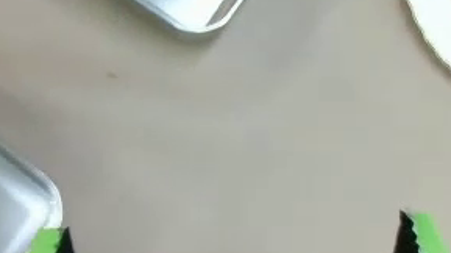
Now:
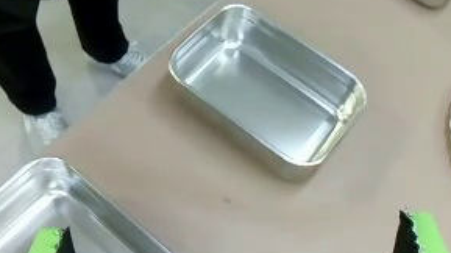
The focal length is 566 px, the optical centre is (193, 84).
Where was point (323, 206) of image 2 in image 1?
[235, 73]
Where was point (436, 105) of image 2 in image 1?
out of view
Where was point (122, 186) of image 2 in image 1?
out of view
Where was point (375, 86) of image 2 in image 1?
out of view
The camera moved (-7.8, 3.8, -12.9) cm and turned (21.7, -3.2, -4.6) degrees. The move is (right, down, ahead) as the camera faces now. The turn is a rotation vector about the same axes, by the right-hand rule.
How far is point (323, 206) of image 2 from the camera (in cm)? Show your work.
Same point in image 1: (235, 73)
Lens distortion: too large to triangulate
Depth ≈ 54.4 cm
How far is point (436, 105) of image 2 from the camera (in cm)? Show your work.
Same point in image 1: out of view, so can't triangulate
Depth ≈ 62.2 cm
